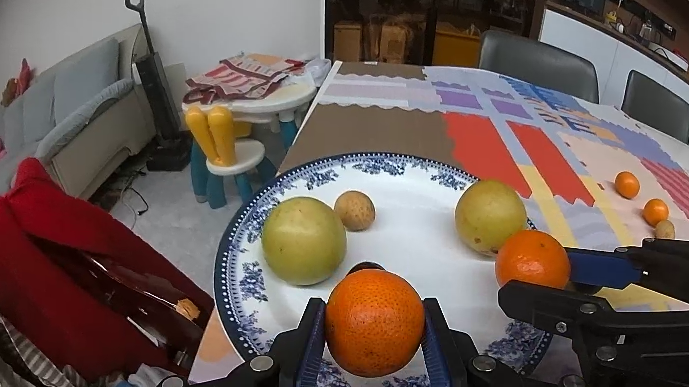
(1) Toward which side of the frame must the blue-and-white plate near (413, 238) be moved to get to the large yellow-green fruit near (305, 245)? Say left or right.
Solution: left
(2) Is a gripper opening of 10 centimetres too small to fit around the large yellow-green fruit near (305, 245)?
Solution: nope
